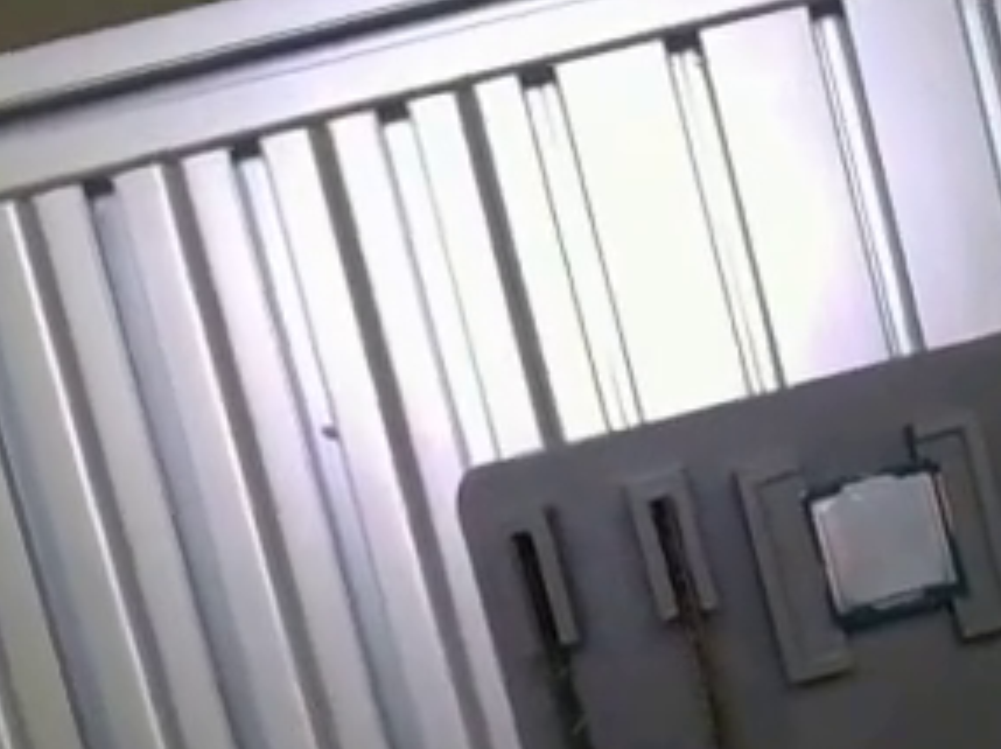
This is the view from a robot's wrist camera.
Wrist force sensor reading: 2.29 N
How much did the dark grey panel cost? Can't tell from the photo
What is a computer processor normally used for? Running a computer's instructions
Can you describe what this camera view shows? A dark grey panel with a rounded corner fills the lower right, with two narrow slots and a square, silver-topped computer chip seated in a recess. Behind it is a shiny, light-coloured surface with long parallel ridges and grooves. Bright glare washes out part of that ridged surface.
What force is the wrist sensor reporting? The wrist sensor is reporting a force of 2.29 N.
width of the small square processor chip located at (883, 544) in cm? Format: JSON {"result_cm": 3.4}
